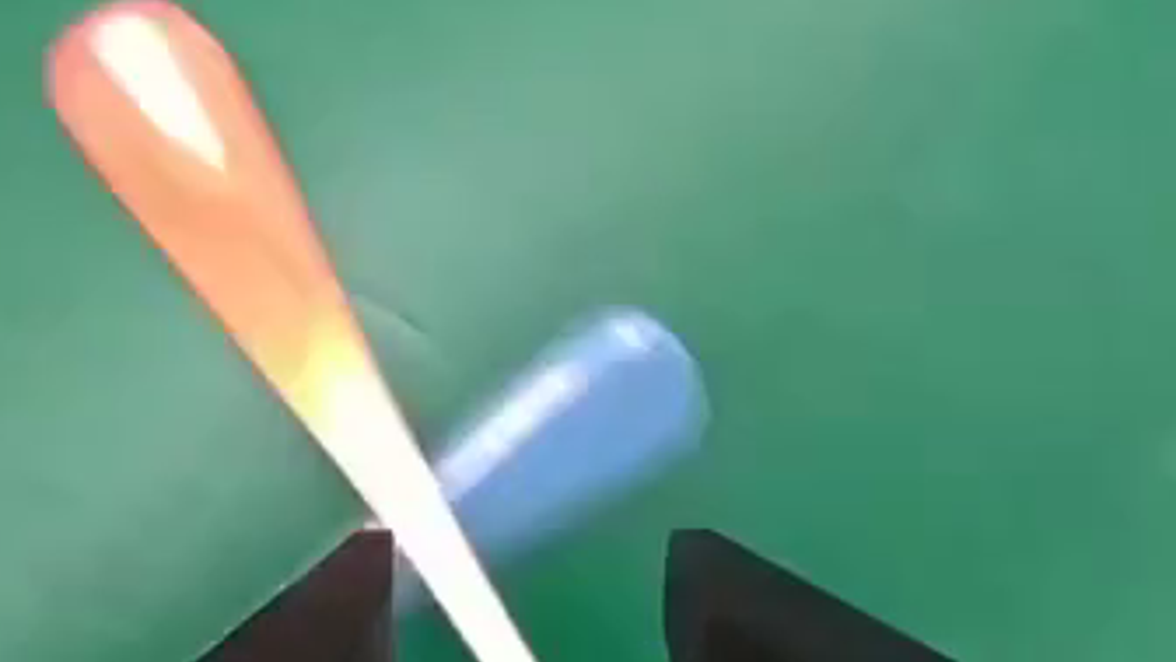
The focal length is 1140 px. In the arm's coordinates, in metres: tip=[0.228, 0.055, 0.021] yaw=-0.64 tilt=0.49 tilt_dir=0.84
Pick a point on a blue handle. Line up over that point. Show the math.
Blue handle: at (568, 418)
Spot straight below the gripper: (507, 575)
Offset right in the picture ≈ 0.007 m
Offset up in the picture ≈ 0.019 m
Picture right, in the arm's axes = (cos(yaw), sin(yaw)) = (cos(-0.64), sin(-0.64)) = (0.802, -0.597)
Picture up, in the arm's axes = (-sin(yaw), cos(yaw)) = (0.597, 0.802)
Move = offset right * picture right + offset up * picture up = 0.007 * (0.802, -0.597) + 0.019 * (0.597, 0.802) = (0.017, 0.011) m
New position = tip + move = (0.228, 0.055) + (0.017, 0.011) = (0.245, 0.066) m
Distance to move = sqrt(0.017^2 + 0.011^2) = 0.02025 m
Lined up to begin with (within 0.02 m)? 0.02025 >= 0.02, so no
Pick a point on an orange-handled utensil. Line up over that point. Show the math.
Orange-handled utensil: at (218, 201)
Spot straight below the gripper: (507, 575)
Offset right in the picture ≈ -0.035 m
Offset up in the picture ≈ 0.046 m
Picture right, in the arm's axes = (cos(yaw), sin(yaw)) = (cos(-0.64), sin(-0.64)) = (0.802, -0.597)
Picture up, in the arm's axes = (-sin(yaw), cos(yaw)) = (0.597, 0.802)
Move = offset right * picture right + offset up * picture up = -0.035 * (0.802, -0.597) + 0.046 * (0.597, 0.802) = (-0.001, 0.058) m
New position = tip + move = (0.228, 0.055) + (-0.001, 0.058) = (0.227, 0.113) m
Distance to move = sqrt((-0.001)^2 + 0.058^2) = 0.058 m
Lined up to begin with (within 0.02 m)? 0.058 >= 0.02, so no
